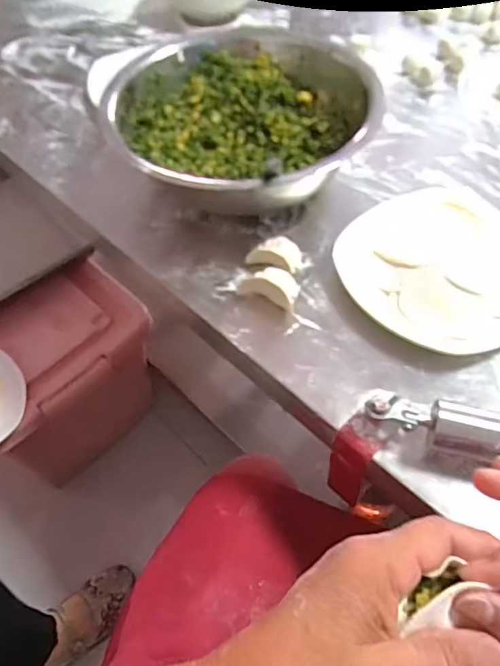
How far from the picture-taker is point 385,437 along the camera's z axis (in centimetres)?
40.1

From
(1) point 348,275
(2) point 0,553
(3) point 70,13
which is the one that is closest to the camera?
(1) point 348,275

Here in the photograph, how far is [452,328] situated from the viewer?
0.443 meters

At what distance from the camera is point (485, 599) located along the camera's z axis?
0.703 feet

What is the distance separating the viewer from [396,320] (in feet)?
1.493

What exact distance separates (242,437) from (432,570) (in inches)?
28.16

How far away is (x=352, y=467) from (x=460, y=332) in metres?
0.144

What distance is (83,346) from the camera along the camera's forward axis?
826 millimetres

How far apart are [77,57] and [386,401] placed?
2.136 feet

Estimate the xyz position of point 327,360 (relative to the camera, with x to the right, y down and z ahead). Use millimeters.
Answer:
(65, 23, 446)

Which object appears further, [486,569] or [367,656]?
[486,569]

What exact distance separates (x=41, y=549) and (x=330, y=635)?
0.989 m

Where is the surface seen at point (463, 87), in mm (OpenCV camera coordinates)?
(270, -311, 669)

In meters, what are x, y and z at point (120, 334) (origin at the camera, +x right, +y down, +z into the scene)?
(-0.203, 0.003, 0.830)

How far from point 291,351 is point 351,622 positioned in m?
0.267

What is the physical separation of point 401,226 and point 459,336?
124 millimetres

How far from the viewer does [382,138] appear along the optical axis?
604mm

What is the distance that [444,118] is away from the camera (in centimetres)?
63.2

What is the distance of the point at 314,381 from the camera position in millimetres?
435

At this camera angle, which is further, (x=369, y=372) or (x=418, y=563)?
(x=369, y=372)

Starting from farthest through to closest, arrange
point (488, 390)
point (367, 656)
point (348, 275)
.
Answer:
point (348, 275) > point (488, 390) > point (367, 656)

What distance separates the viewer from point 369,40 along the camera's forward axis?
728mm

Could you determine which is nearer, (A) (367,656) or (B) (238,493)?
(A) (367,656)
